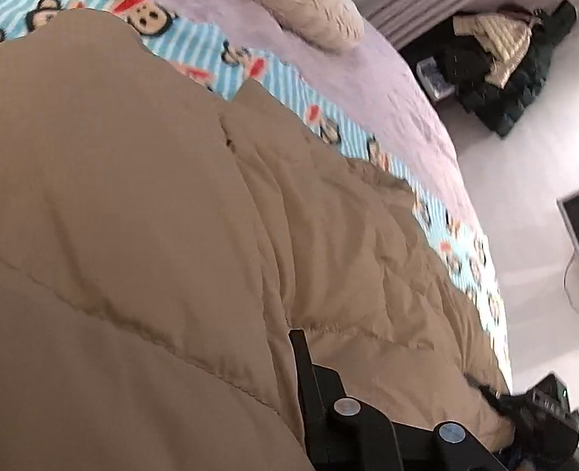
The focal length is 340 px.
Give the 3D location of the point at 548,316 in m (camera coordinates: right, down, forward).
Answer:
(1.163, 0.335, 1.171)

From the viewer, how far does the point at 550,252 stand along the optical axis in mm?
1258

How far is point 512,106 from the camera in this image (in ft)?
4.646

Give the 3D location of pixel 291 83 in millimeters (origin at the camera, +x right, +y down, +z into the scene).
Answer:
(6, -209, 440)

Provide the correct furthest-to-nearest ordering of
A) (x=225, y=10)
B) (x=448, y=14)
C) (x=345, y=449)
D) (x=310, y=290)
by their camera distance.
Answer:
1. (x=448, y=14)
2. (x=225, y=10)
3. (x=310, y=290)
4. (x=345, y=449)

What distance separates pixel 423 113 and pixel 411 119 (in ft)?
0.478

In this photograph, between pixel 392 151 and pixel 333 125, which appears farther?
pixel 392 151

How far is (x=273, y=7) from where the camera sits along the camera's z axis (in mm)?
522

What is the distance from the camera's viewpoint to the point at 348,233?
7.69 inches

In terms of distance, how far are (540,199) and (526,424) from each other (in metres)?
1.586

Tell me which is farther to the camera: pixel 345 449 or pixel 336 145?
pixel 336 145

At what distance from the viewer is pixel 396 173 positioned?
23.63 inches

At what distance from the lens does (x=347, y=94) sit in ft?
1.975

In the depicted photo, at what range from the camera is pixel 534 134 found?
146.2cm

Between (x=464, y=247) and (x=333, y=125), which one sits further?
(x=464, y=247)

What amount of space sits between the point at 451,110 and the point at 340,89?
5.654 ft

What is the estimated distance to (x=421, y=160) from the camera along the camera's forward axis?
30.61 inches

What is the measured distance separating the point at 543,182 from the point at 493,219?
1.134ft

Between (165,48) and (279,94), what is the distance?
153 millimetres

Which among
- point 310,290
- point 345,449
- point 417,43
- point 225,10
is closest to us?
point 345,449

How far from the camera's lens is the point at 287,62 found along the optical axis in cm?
46.8

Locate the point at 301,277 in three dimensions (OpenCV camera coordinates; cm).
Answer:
(0.6, 2.0, 16.5)

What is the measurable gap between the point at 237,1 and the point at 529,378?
1.653 m
